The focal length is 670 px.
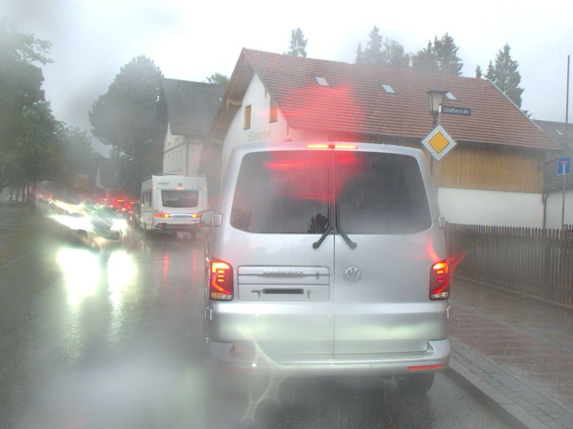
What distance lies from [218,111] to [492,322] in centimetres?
3324

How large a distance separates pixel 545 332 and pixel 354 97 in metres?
27.9

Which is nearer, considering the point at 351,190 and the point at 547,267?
the point at 351,190

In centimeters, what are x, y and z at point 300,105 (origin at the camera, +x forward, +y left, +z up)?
(3190, -68, 499)

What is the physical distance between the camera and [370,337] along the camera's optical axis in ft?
15.2

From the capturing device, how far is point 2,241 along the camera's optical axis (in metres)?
22.7

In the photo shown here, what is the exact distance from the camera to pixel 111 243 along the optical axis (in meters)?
23.7

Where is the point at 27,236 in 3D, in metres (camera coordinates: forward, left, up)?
(25.05, 9.56, -0.79)

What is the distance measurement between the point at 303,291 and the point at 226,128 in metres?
37.1

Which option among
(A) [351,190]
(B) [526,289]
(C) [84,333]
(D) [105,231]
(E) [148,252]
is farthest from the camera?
(E) [148,252]

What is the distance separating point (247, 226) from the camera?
4656 millimetres

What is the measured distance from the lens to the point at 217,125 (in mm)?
40892

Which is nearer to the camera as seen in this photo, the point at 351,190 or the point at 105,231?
the point at 351,190

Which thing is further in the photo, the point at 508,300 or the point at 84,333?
the point at 508,300

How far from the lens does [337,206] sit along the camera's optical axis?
186 inches

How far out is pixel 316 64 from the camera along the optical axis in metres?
36.9

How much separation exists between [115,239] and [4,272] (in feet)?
28.0

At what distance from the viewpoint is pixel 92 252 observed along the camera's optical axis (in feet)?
77.0

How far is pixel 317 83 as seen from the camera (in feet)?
114

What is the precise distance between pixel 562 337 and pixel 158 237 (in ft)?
71.4

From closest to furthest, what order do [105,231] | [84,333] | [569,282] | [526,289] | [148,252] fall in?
[84,333], [569,282], [526,289], [105,231], [148,252]

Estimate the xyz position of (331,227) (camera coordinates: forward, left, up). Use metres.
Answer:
(4.69, -0.32, -0.09)

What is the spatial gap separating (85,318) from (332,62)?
30.7m
